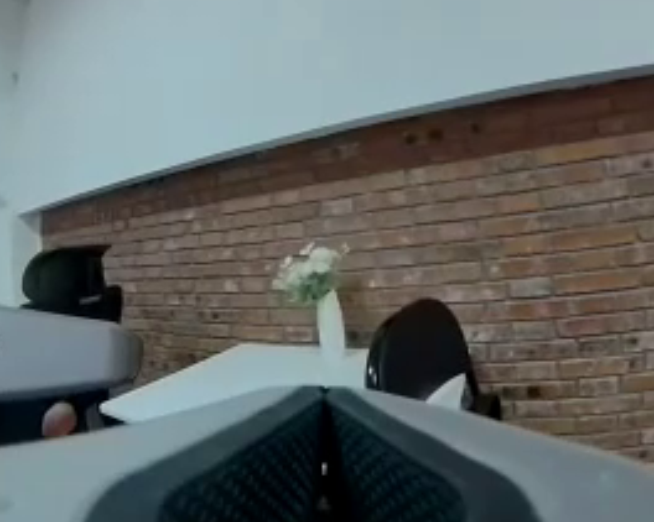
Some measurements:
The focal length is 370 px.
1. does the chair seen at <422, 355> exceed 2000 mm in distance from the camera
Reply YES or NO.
NO
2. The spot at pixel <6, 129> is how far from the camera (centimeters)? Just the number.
183.9
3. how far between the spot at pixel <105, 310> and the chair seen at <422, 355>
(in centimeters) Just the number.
99.1
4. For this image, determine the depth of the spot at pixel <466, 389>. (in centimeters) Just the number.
83.5
